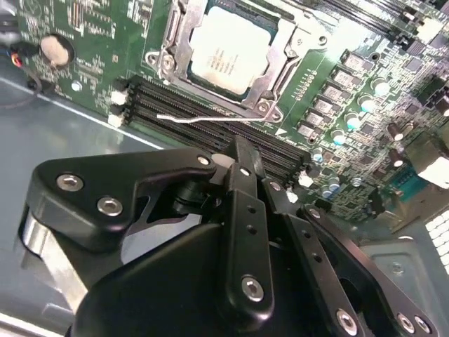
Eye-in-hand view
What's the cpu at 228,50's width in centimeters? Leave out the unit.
4.6
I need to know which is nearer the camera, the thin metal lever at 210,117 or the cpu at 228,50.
cpu
